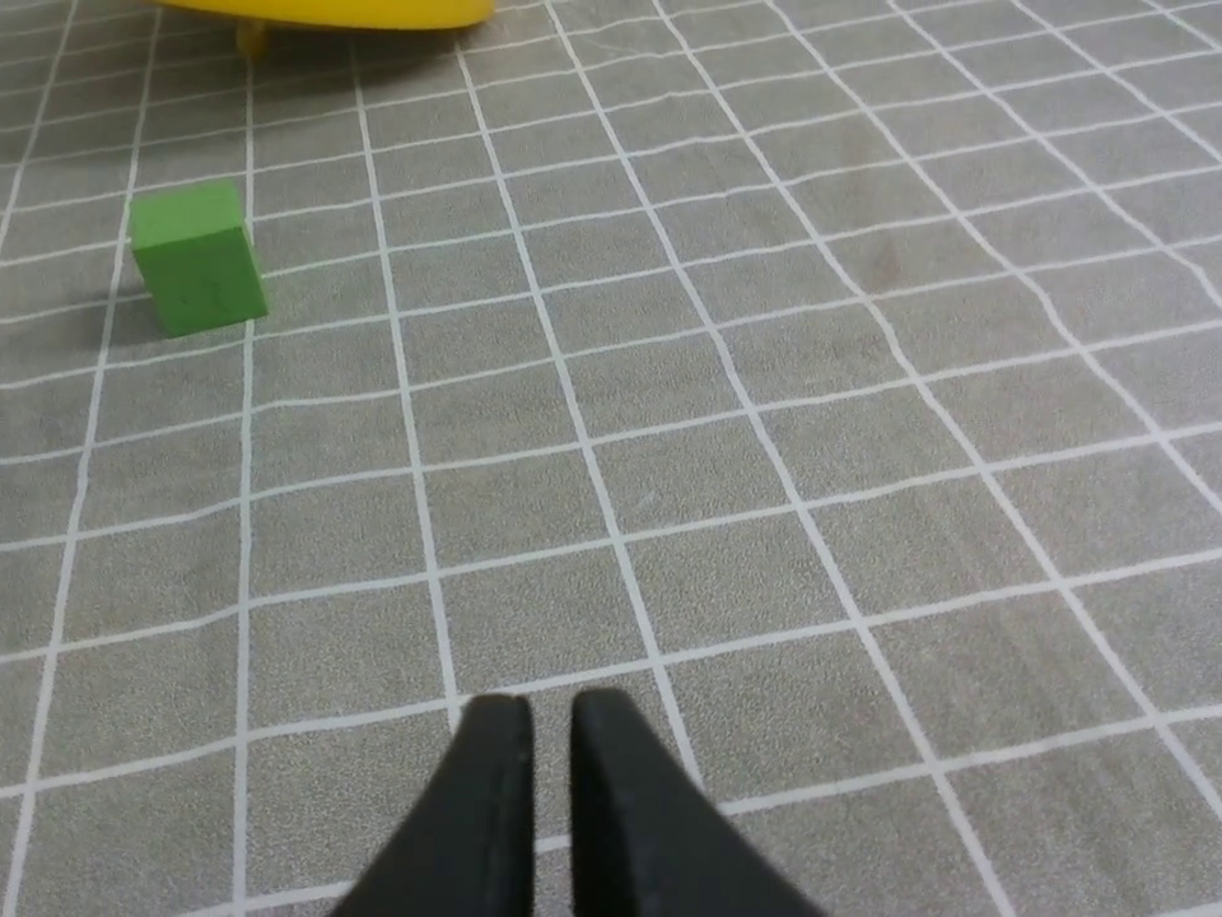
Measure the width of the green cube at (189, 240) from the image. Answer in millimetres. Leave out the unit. 36
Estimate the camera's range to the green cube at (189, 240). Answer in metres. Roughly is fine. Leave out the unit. 0.38
